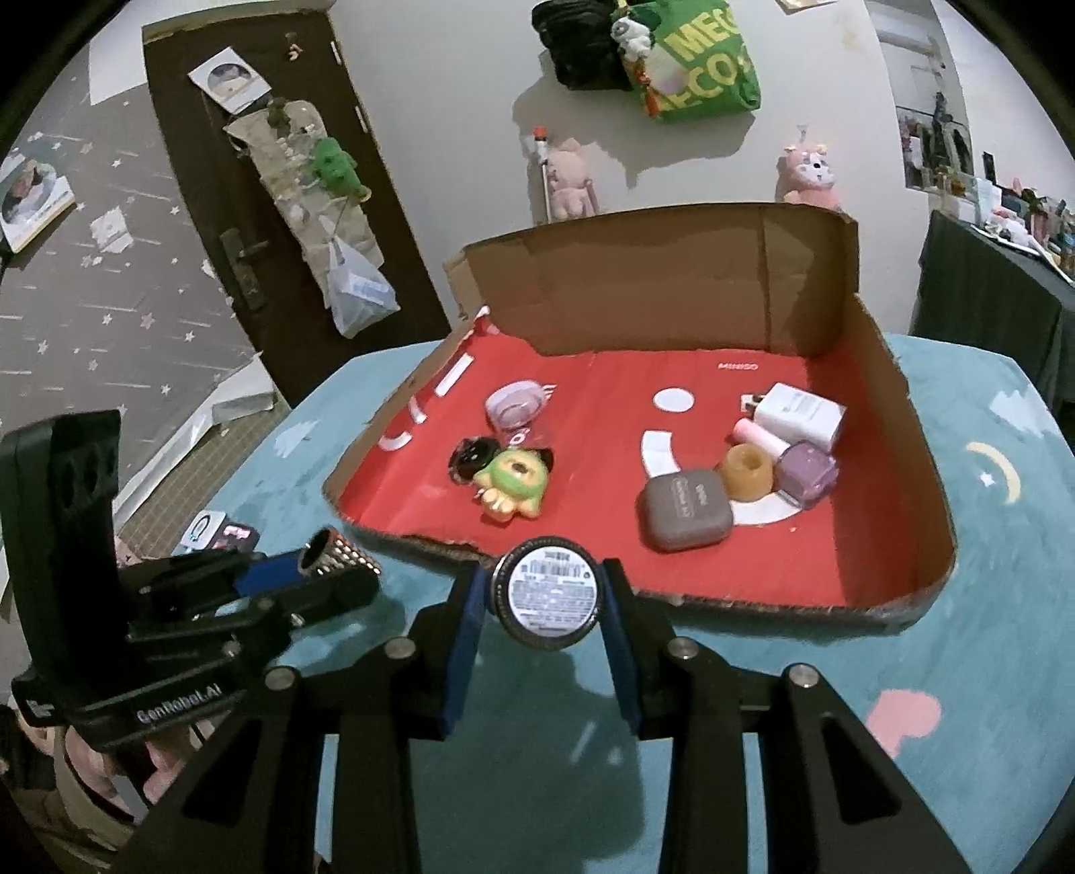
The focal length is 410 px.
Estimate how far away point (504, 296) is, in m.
0.397
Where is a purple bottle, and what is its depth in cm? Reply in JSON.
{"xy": [807, 474], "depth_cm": 20.7}
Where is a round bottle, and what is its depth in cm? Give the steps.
Location: (553, 592)
Edges: (491, 593), (601, 593)
Span in the image = 601 − 491 = 110 px
Physical span ≈ 3.0 cm
Depth = focal length × physical span / span in the image = 410 × 3.0 / 110 = 11.2 cm
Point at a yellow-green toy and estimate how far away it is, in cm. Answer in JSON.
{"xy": [514, 481], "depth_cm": 25.6}
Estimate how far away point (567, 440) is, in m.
0.318
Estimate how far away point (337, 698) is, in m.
0.067
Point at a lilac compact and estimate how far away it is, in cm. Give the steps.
Location: (516, 404)
Edges: (488, 418), (543, 391)
Span in the image = √((543 − 488)² + (418 − 391)²) = 61 px
Physical span ≈ 5.2 cm
Depth = focal length × physical span / span in the image = 410 × 5.2 / 61 = 35.0 cm
